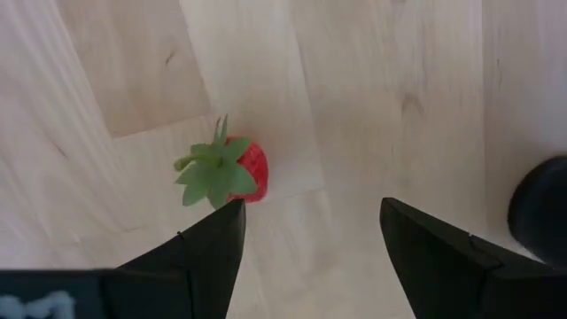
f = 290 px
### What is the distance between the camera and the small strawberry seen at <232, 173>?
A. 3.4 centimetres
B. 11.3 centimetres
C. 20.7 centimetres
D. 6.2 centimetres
B

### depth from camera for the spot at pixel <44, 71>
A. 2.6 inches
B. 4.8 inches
B

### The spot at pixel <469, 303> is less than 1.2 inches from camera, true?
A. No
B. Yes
A

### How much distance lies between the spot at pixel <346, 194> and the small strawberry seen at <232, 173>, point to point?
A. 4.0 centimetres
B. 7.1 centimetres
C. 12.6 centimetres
B

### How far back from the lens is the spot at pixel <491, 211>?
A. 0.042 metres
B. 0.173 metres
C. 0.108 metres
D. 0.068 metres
B

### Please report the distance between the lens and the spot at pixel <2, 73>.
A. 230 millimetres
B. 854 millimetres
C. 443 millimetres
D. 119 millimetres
D

